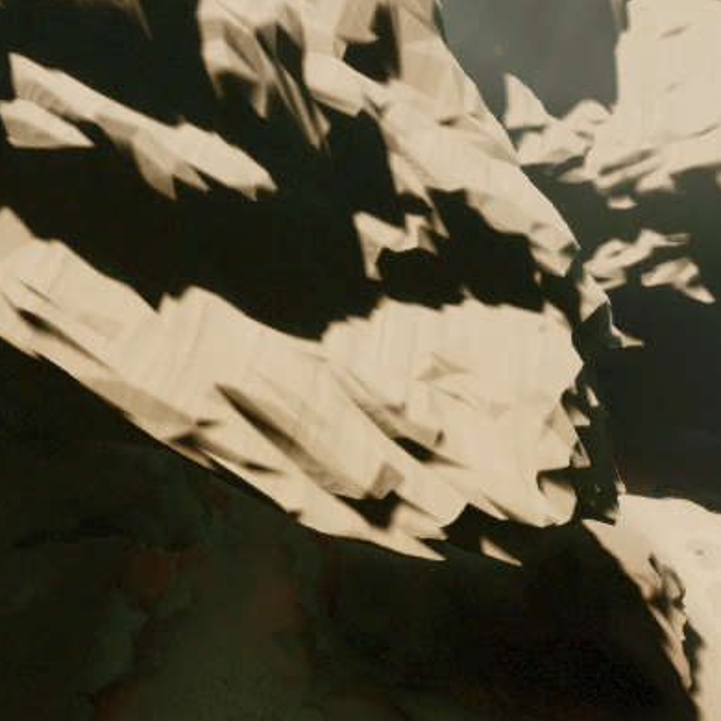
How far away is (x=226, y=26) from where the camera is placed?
1337 cm

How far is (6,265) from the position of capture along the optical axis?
39.0 feet

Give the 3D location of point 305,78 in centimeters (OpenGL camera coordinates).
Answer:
(-143, 661, -1514)

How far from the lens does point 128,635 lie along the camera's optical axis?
20.5 meters

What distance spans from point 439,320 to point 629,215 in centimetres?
4816

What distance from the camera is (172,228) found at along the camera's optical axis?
1306 cm

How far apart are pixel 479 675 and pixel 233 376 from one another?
2137 cm

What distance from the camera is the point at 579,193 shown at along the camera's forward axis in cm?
5773

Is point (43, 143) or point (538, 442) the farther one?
point (538, 442)

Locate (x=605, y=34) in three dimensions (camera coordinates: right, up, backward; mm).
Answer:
(21078, 28268, -60281)

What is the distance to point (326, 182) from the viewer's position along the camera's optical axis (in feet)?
50.8

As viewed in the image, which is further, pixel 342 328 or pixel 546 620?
pixel 546 620

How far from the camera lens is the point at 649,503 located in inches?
2320

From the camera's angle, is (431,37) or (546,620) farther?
(546,620)

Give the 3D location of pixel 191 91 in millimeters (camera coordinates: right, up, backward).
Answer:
(-3765, 5753, -13407)

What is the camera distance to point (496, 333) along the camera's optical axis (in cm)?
1645

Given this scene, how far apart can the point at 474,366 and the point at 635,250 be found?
47.2 m

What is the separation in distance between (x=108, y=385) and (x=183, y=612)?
16839 mm

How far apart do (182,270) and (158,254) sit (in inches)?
24.6

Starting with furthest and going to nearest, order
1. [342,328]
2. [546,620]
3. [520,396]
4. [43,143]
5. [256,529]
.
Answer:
[256,529] → [546,620] → [520,396] → [342,328] → [43,143]

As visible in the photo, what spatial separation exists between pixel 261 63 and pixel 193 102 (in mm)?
1715

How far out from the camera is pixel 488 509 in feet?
43.7

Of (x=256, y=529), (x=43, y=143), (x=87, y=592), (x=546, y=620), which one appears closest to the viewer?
(x=43, y=143)
